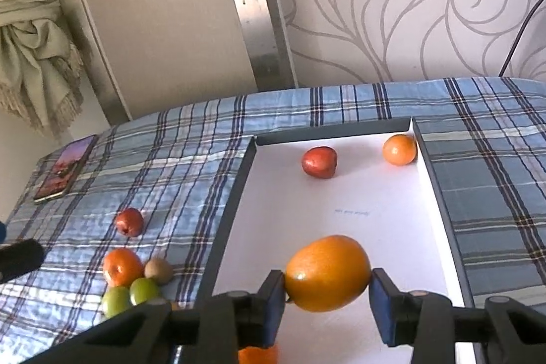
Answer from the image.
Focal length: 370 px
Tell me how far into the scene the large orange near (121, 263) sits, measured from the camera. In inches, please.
11
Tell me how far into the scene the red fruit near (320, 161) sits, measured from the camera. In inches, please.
14
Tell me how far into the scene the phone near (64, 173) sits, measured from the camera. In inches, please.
19
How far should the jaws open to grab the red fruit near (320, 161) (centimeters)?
3
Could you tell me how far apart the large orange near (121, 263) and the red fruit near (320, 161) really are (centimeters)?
21
